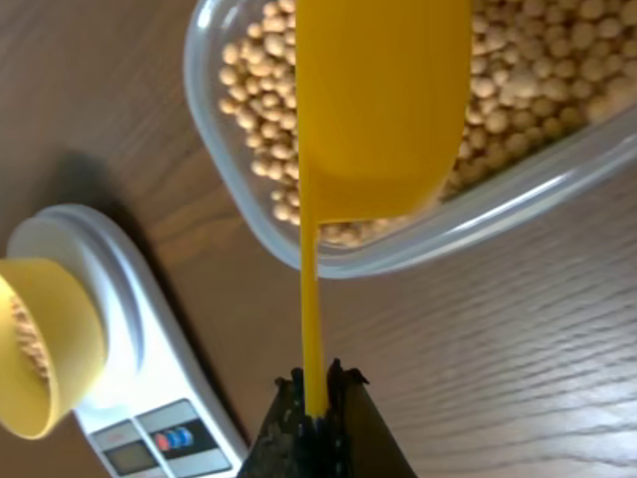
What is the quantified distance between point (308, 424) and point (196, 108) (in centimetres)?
14.3

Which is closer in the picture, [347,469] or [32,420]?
[347,469]

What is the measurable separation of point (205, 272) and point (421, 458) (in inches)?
6.39

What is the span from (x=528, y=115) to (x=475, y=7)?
0.039 metres

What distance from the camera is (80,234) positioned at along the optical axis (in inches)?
12.79

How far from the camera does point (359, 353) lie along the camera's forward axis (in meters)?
0.272

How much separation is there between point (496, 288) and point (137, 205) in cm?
23.1

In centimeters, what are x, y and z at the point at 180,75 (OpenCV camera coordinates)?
(-7.9, -9.4, 29.2)

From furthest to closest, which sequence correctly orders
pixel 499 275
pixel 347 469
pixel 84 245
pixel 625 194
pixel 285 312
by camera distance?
pixel 84 245, pixel 285 312, pixel 499 275, pixel 625 194, pixel 347 469

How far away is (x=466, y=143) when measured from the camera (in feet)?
0.547

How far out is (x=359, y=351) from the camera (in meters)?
0.272

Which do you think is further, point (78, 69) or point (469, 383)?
point (78, 69)

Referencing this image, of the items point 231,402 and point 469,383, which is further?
point 231,402

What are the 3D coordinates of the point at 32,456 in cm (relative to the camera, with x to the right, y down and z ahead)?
(-29.6, 22.6, 52.5)

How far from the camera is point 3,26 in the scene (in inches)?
14.66

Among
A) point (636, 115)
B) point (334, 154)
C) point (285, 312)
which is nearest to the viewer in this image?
point (334, 154)

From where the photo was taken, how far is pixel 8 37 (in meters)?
0.372

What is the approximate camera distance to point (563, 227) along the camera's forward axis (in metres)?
0.205

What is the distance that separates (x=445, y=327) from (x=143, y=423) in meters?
0.234

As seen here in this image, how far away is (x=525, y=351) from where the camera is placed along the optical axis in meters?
0.225

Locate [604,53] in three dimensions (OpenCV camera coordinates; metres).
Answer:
(0.081, -0.053, 0.146)

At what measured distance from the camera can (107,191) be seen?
35.3 cm

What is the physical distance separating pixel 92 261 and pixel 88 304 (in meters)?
0.027
